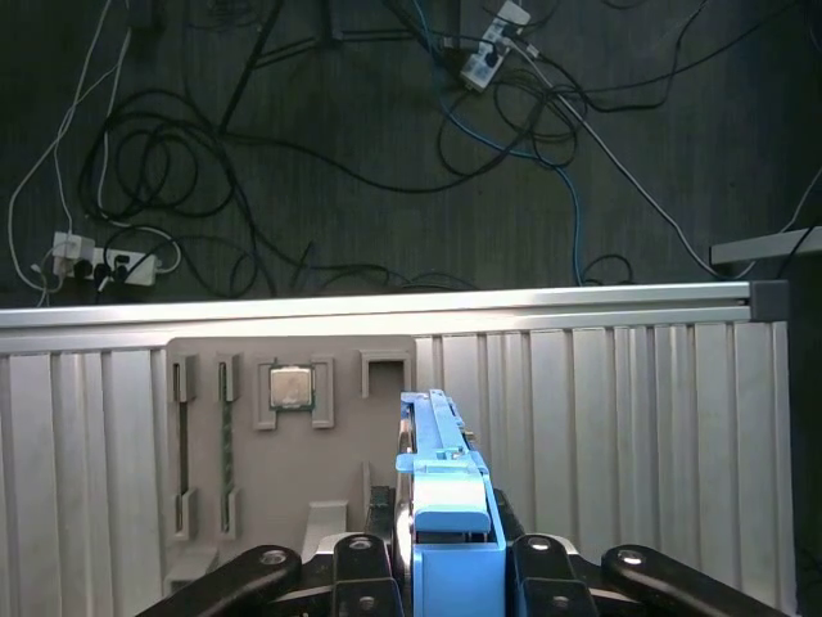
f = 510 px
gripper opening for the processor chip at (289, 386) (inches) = 1.3
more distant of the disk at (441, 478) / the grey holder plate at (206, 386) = grey holder plate
